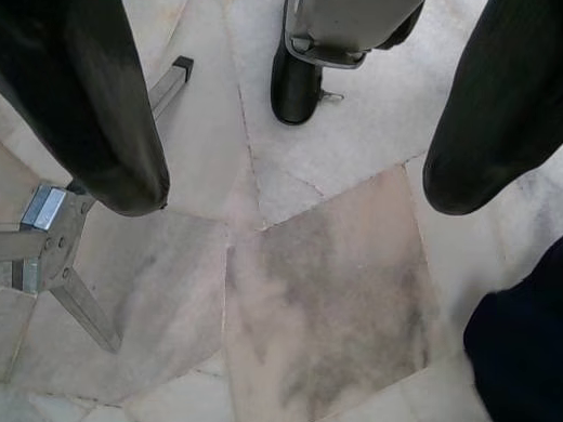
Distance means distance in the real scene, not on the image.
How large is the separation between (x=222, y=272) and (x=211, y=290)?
0.032 meters

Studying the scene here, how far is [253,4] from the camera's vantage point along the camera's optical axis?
0.629 metres

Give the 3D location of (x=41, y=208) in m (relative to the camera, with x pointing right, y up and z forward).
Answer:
(-0.173, 0.002, 0.312)

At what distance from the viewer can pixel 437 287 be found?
0.651 m

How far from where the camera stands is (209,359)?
0.633 meters

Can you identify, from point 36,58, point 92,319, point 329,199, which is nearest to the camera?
point 36,58

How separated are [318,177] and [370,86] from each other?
155 millimetres

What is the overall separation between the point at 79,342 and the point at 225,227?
270 mm

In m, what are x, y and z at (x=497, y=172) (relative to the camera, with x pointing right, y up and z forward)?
(0.041, 0.007, 0.082)

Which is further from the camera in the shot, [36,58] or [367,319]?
[367,319]

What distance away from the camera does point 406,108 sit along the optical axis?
0.644m

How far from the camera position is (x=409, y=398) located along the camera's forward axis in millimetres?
651

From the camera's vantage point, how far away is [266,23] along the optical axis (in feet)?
2.070

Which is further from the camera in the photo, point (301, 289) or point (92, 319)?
point (301, 289)

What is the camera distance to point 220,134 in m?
0.630

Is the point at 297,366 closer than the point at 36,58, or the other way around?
the point at 36,58

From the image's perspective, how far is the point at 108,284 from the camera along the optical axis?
2.044 feet

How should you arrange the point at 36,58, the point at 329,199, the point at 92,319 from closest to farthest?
the point at 36,58 < the point at 92,319 < the point at 329,199

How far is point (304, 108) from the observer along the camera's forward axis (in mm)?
604

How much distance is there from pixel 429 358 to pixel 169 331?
0.399 metres

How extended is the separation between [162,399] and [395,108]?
554 mm

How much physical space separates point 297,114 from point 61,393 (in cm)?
53.0

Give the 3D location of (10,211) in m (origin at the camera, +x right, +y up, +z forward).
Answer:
(-0.385, -0.001, 0.616)
